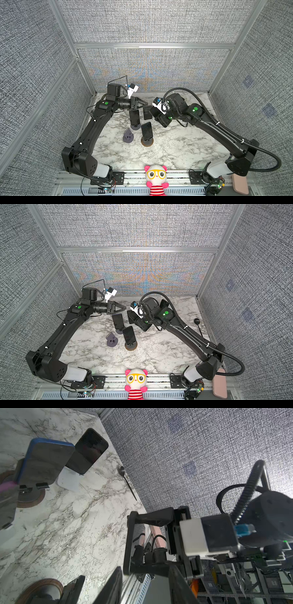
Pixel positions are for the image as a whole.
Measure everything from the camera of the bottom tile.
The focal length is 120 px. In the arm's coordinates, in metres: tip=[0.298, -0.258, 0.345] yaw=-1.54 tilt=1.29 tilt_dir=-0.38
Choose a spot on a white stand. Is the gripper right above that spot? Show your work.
White stand: pixel (69, 479)
Going straight down, the gripper lands at: (13, 588)
Offset right in the image ≈ 0.006 m
Offset up in the image ≈ 0.294 m
Image right, in the arm's axes = (cos(yaw), sin(yaw)) = (cos(-1.54), sin(-1.54)) = (0.031, -1.000)
Image up, in the arm's axes = (-sin(yaw), cos(yaw)) = (1.000, 0.031)
Move = offset right × image right + offset up × image up = 0.006 × (0.031, -1.000) + 0.294 × (1.000, 0.031) = (0.294, 0.003) m
New position = tip + move = (0.298, -0.258) + (0.294, 0.003) = (0.592, -0.255) m
Distance to move = √(0.294² + 0.003²) = 0.294 m
Lined up (within 0.02 m)? 0.294 ≥ 0.02, so no
